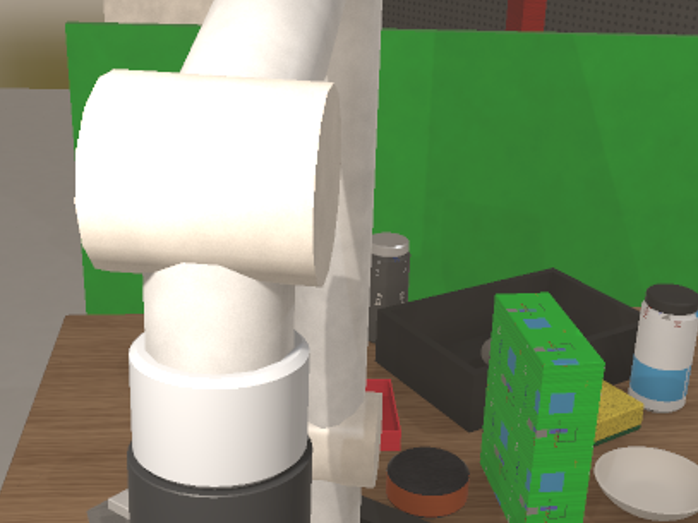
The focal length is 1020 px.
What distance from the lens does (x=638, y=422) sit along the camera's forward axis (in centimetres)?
118.5

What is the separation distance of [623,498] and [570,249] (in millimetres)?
730

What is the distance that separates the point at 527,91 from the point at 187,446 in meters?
1.31

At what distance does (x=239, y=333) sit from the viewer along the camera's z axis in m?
0.39

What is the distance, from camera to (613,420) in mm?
1155

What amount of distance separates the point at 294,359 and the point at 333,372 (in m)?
0.40

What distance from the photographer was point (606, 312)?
1358 millimetres

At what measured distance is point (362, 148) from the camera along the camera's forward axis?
0.75m

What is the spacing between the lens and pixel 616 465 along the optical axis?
1090mm

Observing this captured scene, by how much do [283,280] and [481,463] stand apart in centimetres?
77.6

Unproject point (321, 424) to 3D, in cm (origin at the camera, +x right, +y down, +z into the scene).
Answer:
(-2.2, 13.2, 82.6)

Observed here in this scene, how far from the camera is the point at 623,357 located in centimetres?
128.1

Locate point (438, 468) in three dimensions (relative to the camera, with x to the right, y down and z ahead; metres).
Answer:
(0.091, 0.213, 1.044)

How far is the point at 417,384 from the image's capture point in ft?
4.11

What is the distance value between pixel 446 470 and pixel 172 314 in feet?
2.29

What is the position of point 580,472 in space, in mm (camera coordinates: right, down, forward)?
(217, 198, 951)

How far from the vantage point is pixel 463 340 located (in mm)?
1389
